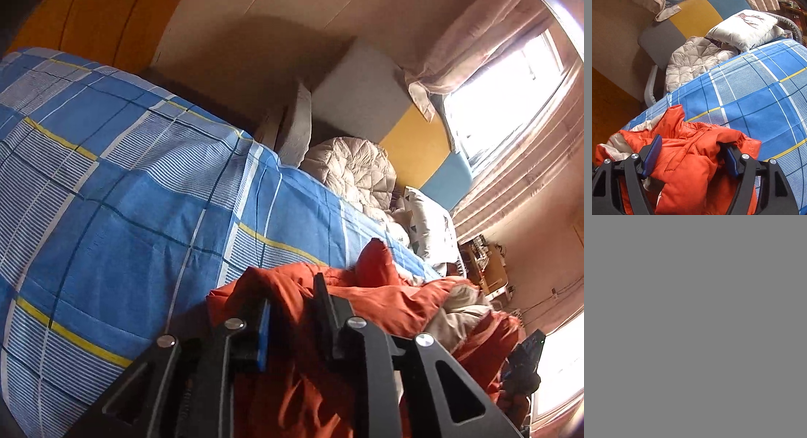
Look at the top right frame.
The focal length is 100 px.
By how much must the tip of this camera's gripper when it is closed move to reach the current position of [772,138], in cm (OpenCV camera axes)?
(15.8, 2.0, 3.1)

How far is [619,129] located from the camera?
3.499 feet

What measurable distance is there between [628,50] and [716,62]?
1.193m

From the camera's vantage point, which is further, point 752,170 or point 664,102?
point 664,102

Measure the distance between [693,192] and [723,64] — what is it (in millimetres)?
370

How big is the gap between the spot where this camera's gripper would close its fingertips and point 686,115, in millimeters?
186

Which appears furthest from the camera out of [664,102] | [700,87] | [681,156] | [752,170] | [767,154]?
[664,102]

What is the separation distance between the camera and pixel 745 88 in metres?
0.253

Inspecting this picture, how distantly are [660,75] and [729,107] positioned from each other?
3.339 ft

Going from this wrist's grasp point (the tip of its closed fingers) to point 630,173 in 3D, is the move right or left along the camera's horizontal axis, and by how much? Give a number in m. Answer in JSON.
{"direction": "left", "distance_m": 0.034}

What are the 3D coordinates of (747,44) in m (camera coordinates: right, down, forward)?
(0.254, -0.329, 0.417)

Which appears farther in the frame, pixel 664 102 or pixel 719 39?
pixel 719 39

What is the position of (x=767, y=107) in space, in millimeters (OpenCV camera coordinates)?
(157, -2, 198)

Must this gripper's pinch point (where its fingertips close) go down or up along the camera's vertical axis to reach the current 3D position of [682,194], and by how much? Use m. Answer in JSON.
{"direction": "down", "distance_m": 0.028}

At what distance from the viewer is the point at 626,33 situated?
29.30 inches

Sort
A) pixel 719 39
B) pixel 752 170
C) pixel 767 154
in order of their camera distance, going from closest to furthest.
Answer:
pixel 752 170 → pixel 767 154 → pixel 719 39

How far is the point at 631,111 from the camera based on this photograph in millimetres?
1377

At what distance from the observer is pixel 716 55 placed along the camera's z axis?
592 millimetres

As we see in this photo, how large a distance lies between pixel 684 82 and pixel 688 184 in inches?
22.72

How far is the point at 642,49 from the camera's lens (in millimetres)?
968

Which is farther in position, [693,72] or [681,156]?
[693,72]

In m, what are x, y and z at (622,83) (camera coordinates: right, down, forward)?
(-1.214, -0.396, 1.269)

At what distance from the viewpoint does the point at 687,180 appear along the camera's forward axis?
6.5 centimetres

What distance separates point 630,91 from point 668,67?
3.752ft

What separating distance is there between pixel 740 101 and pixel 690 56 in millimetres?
586

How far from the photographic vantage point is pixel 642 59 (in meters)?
1.075

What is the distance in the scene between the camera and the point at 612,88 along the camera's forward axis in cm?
115.6
